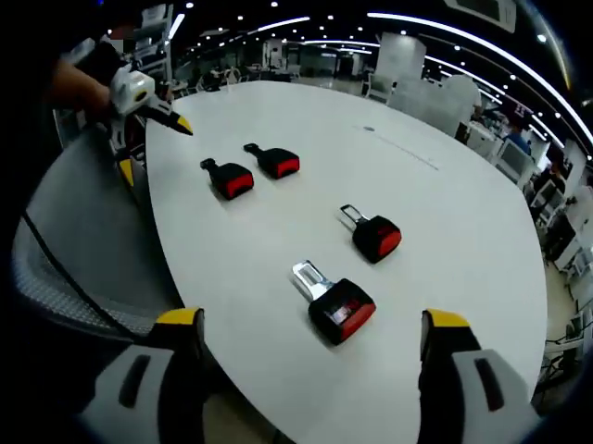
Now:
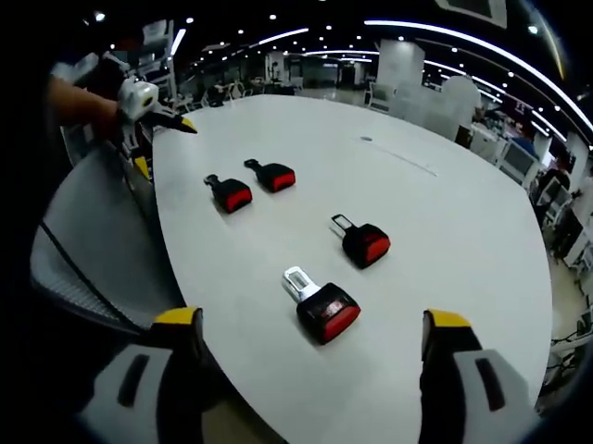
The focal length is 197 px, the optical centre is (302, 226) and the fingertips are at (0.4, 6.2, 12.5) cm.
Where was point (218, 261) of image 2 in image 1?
[217, 252]
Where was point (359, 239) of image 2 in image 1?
[372, 232]
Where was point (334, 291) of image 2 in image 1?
[350, 288]
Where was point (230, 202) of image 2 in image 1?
[230, 187]
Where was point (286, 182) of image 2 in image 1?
[290, 168]
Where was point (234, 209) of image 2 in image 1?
[235, 195]
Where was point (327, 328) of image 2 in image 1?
[344, 328]
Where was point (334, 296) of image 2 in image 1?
[350, 293]
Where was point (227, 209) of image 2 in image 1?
[226, 195]
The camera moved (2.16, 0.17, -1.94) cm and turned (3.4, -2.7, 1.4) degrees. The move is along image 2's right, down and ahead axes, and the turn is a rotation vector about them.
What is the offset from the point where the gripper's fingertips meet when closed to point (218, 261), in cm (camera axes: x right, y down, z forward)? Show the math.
Match in image 1: (217, 252)
Lens distortion: too large to triangulate
Depth ≈ 23.8 cm
Right of the camera ≈ -11.0 cm
Down from the camera ≈ 4.6 cm
Offset = (right, down, depth) - fingertips = (-11.0, 4.6, 23.8) - (0.4, 6.2, 12.5) = (-11.4, -1.6, 11.3) cm
Is that point where the fingertips would close? no
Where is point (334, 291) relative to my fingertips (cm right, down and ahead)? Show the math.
Match in image 1: (350, 288)
Lens distortion: small
Corrected for the turn = (350, 288) rotated by (-3.4, 2.7, -1.4) degrees = (363, 301)
Disparity in x = 363 - 334 = 29 px
Pixels from centre = 363 - 302 = 61 px
Depth = (focal length × move right - pixels from centre × move ahead) / disparity = (197 × 2.16 - 61 × (-1.94)) / 29 = (425.52 - (-118.34)) / 29 = 543.86 / 29 = 18.8 cm
Right of the camera ≈ 3.3 cm
Down from the camera ≈ 6.6 cm
Offset = (right, down, depth) - fingertips = (3.3, 6.6, 18.8) - (0.4, 6.2, 12.5) = (2.9, 0.4, 6.3) cm
Is that point where the fingertips would close? no
